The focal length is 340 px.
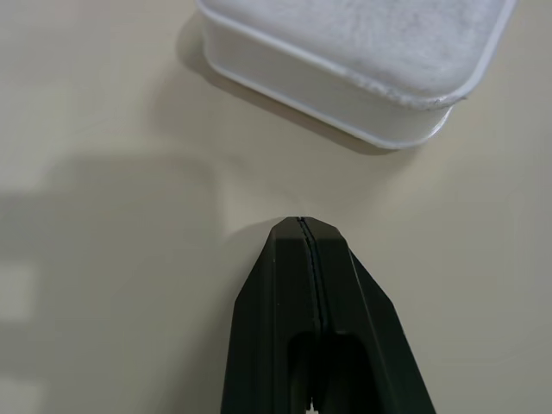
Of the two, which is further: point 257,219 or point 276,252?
point 257,219

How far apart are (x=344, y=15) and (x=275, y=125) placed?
0.127ft

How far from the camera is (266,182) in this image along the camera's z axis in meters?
0.105

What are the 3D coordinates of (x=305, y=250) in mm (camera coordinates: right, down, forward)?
(6, 9, 72)

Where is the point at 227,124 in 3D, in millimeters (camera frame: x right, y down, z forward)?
(-16, -27, 109)

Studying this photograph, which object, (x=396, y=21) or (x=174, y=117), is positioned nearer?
(x=396, y=21)

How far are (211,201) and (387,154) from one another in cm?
5.7

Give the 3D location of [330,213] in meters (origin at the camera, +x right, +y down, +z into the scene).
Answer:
(0.016, 0.002, 0.103)

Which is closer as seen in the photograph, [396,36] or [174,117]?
[396,36]

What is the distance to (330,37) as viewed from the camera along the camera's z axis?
0.257 ft

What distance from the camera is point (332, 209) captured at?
10.3cm

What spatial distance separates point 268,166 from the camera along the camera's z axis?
0.347ft

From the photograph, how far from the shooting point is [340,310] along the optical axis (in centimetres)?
6.0

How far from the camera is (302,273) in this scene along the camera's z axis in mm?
66

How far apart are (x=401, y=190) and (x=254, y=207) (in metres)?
0.046

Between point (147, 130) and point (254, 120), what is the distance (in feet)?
0.111

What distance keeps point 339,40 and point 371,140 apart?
0.106 feet

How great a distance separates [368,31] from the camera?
7.8cm

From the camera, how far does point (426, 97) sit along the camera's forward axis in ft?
0.250

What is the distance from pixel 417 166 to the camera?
10.7cm
